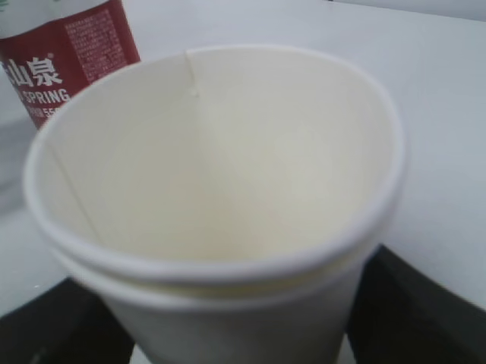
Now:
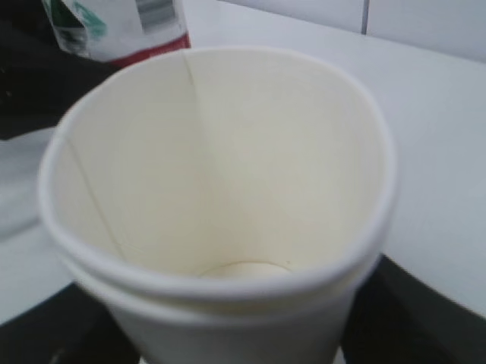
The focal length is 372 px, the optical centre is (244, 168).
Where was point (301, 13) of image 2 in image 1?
out of view
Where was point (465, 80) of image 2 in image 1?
[432, 33]
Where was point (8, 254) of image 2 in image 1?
out of view
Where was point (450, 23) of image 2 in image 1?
out of view
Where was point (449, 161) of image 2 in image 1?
[418, 111]
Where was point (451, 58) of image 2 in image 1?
[418, 13]
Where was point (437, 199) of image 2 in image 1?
[407, 148]
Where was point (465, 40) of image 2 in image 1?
out of view
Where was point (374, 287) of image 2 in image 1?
on the gripper
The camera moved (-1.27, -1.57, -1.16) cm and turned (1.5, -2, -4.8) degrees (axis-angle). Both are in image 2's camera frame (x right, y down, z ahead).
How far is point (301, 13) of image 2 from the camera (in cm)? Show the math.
Same point in image 1: out of view, so can't triangulate
Depth: about 52.3 cm
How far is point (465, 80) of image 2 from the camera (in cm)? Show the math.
Same point in image 1: (432, 33)
Lens distortion: small
With the camera's turn undone = (432, 33) rotated by (-1.5, 2, 4.8) degrees = (457, 58)
Parallax in y = 58 - 80 = -22 px
Pixels from centre = 58 - 168 = -110 px
Depth = (focal length * move down - pixels from centre * move ahead) / parallax = (372 * (-1.57) - (-110) * (-1.16)) / (-22) = (-584.04 - 127.6) / (-22) = -711.64 / (-22) = 32.3 cm
